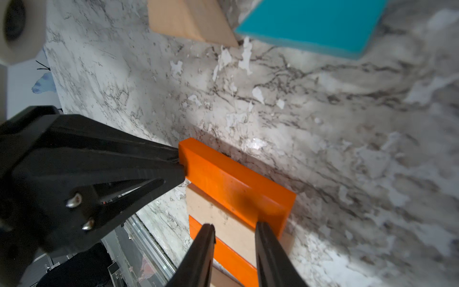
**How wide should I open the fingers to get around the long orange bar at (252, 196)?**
3.0cm wide.

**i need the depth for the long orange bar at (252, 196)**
It's about 9.1cm away.

